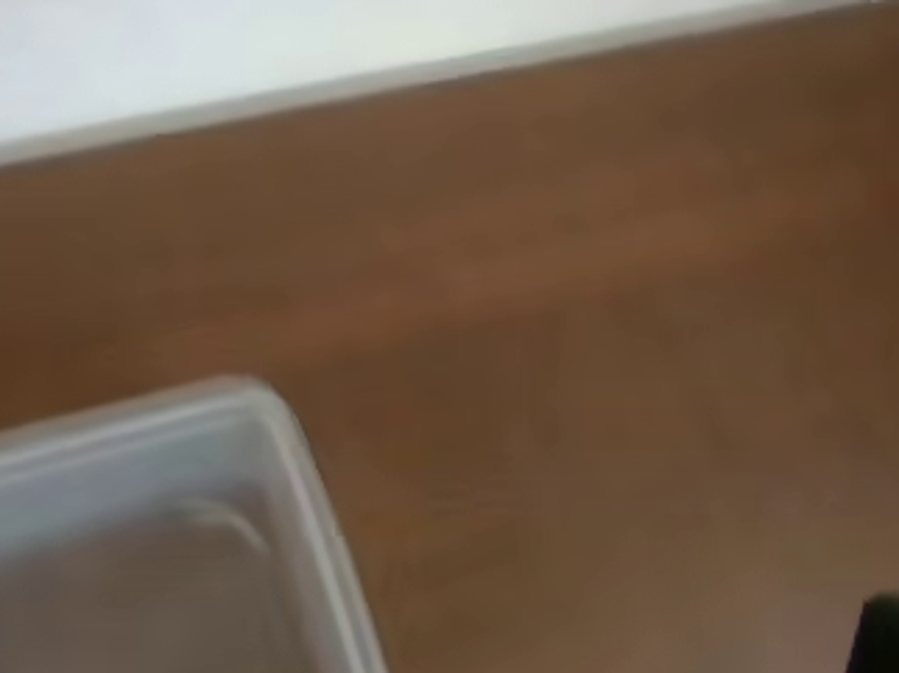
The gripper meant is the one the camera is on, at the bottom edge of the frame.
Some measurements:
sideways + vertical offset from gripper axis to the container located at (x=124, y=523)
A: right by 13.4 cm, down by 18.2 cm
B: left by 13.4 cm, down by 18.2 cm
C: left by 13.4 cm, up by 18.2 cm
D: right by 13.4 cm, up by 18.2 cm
B: left by 13.4 cm, down by 18.2 cm
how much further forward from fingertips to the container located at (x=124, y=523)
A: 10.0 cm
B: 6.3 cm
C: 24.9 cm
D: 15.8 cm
C: 24.9 cm
